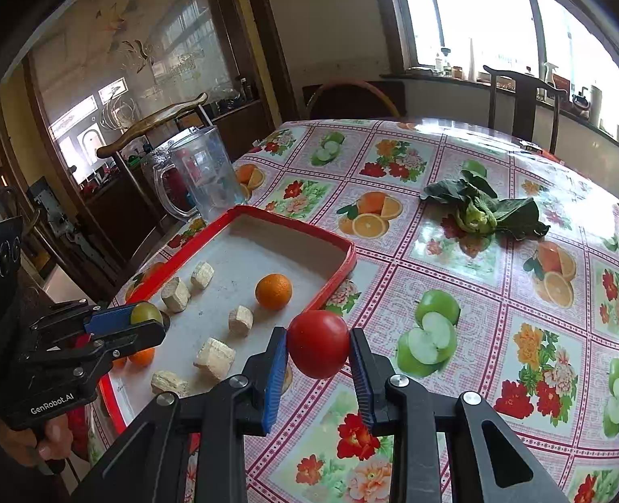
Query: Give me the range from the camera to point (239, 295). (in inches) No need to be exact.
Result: 10
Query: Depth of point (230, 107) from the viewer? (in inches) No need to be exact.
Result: 49
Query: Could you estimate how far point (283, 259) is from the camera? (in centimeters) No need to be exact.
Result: 28
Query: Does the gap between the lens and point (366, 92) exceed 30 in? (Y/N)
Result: Y
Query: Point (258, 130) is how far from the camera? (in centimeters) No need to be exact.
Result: 145
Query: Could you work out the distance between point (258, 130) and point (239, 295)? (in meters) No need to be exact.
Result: 1.48
